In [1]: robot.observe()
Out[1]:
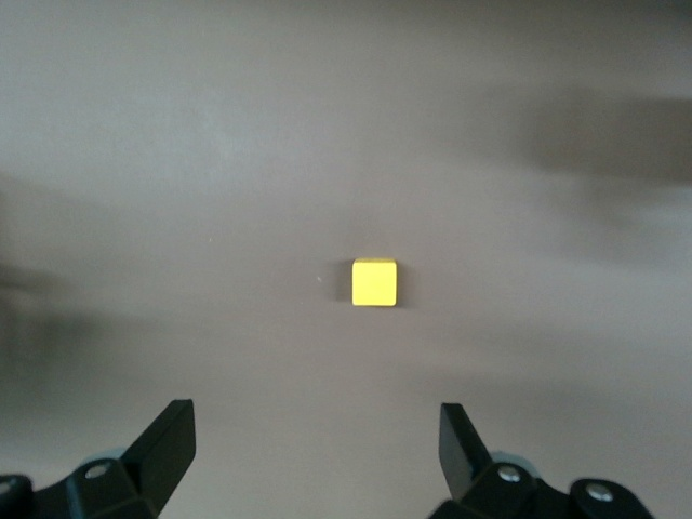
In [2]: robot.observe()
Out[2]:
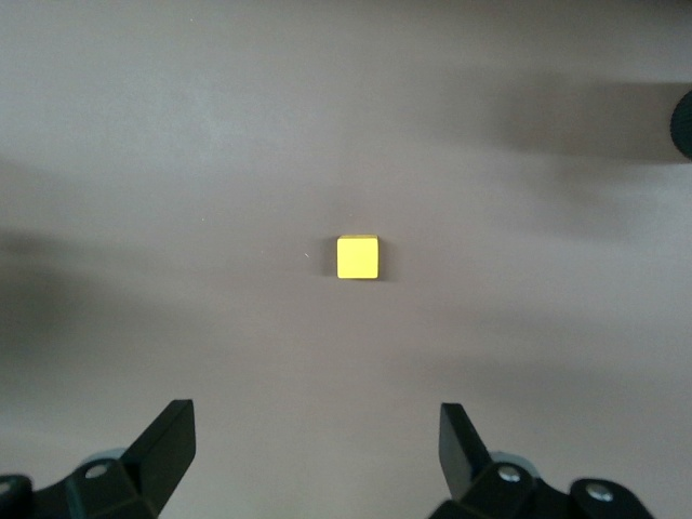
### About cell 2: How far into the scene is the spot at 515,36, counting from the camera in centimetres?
50.7 centimetres

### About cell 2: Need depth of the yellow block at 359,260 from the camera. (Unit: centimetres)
51.7 centimetres

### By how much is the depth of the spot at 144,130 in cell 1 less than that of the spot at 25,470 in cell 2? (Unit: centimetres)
11.8 centimetres

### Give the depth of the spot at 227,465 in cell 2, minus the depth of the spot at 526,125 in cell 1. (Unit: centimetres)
13.2 centimetres

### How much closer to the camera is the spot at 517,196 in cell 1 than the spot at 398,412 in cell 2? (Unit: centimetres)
9.3 centimetres

